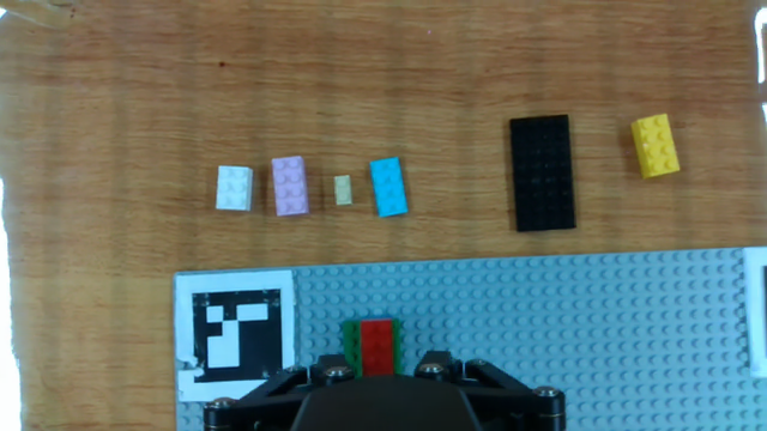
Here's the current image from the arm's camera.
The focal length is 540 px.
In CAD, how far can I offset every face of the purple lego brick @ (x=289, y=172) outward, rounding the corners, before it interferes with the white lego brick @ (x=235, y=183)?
0.012 metres
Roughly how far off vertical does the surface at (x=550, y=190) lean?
87°
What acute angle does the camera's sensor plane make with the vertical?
86°
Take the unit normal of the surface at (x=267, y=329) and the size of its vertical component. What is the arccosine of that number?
0°
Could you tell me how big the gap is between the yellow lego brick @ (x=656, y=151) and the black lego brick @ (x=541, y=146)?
0.033 metres
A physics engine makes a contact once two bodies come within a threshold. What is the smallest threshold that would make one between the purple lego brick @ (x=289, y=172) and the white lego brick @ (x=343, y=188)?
0.015 metres
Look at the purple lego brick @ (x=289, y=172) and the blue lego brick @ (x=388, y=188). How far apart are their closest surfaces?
0.036 metres
